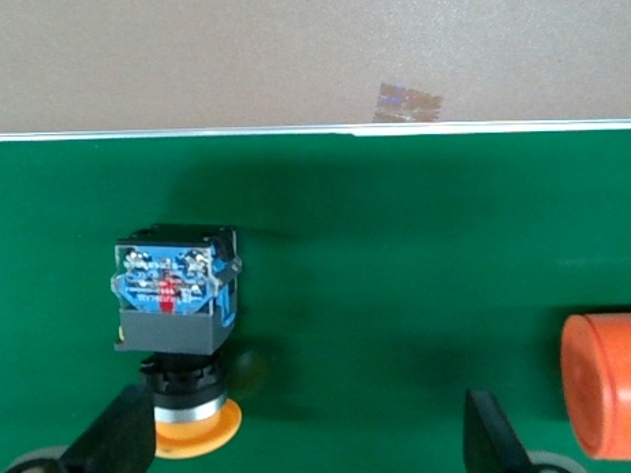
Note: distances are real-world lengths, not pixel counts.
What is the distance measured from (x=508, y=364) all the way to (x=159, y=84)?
20.2 centimetres

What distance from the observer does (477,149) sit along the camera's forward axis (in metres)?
0.176

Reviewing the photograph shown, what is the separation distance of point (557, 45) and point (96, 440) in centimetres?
22.7

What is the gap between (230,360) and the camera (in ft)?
0.693

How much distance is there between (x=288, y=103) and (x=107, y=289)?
0.376ft

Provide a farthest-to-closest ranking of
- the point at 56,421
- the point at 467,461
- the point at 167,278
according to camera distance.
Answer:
the point at 56,421
the point at 167,278
the point at 467,461

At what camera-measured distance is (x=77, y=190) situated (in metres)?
0.203

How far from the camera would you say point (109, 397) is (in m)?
0.225

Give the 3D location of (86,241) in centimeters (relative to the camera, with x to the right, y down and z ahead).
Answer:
(-8.7, 0.2, 20.8)

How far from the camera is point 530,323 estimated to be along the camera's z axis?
0.188m

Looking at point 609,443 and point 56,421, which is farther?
point 56,421

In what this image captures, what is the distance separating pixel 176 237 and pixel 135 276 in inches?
0.72

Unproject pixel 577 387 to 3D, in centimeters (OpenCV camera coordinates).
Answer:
(8.8, 5.1, 17.4)

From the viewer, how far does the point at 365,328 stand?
199 mm

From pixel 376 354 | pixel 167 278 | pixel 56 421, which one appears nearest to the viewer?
pixel 167 278

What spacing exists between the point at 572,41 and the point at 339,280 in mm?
149

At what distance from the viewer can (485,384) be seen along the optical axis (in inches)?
7.74

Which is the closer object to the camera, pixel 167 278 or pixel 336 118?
pixel 167 278

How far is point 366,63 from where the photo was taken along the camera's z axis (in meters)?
0.239

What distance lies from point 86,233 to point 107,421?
9.5cm

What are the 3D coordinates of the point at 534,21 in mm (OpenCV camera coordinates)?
(97, -95, 222)

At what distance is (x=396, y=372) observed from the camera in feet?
0.660

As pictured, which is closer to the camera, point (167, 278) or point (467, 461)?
point (467, 461)
